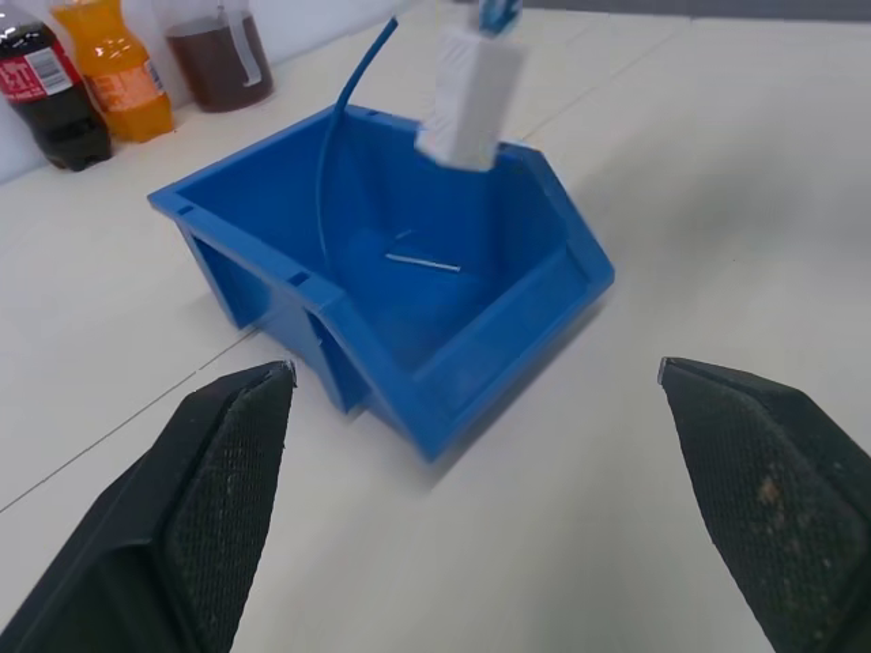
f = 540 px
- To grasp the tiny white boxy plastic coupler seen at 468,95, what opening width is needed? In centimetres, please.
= 2.5
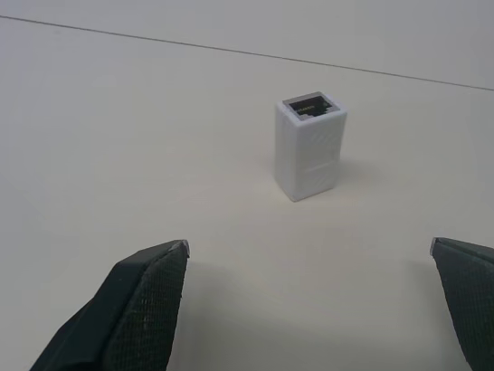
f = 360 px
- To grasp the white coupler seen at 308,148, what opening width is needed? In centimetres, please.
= 2.3
